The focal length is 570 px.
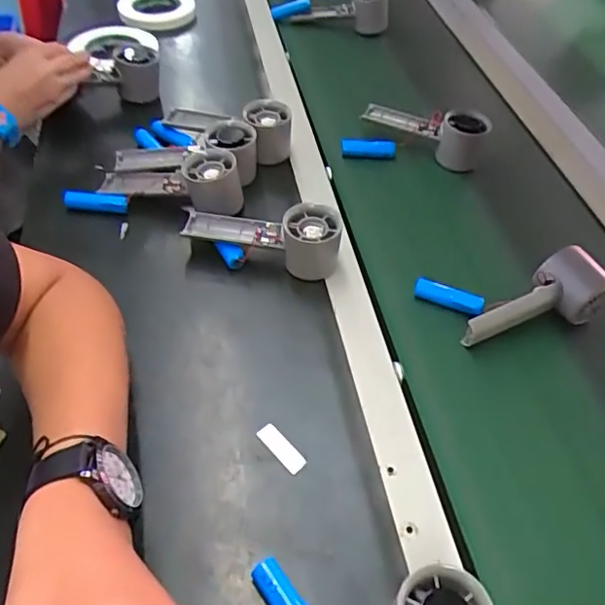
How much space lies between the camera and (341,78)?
937 mm

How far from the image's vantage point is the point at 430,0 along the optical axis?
105.6cm

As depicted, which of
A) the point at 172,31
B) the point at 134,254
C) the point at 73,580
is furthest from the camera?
the point at 172,31

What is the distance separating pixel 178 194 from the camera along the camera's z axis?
1.974ft

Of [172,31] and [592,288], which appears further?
[172,31]

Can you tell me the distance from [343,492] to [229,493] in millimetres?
87

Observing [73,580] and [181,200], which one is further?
[181,200]

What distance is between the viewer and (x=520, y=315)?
530mm

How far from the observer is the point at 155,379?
494 millimetres

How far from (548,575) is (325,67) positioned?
789mm

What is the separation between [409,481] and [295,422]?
3.95 inches

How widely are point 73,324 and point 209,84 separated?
712mm

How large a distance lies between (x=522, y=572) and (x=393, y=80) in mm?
753

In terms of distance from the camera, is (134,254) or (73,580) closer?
(73,580)

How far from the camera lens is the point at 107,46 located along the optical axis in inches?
32.07

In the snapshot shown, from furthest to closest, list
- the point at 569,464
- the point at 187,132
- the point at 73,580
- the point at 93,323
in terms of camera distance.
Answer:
the point at 187,132 > the point at 569,464 > the point at 93,323 > the point at 73,580

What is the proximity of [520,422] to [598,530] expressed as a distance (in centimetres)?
10.4

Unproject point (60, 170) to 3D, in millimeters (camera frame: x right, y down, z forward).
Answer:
(-326, -178, 770)

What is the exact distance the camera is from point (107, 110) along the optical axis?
0.786 metres

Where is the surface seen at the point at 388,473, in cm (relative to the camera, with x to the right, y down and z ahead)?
(6.7, 13.3, 44.6)

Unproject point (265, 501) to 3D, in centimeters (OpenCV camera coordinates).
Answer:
(-2.8, 14.8, 42.5)

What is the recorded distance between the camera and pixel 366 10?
861 millimetres

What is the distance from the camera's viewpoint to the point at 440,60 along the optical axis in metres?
1.080
